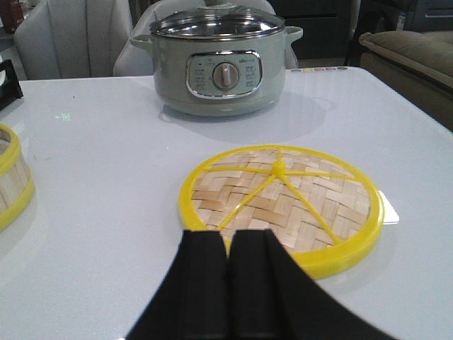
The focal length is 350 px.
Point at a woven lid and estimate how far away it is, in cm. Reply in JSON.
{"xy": [279, 205], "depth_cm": 34.2}
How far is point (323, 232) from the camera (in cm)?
32.0
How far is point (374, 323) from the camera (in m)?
0.271
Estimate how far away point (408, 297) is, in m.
0.290
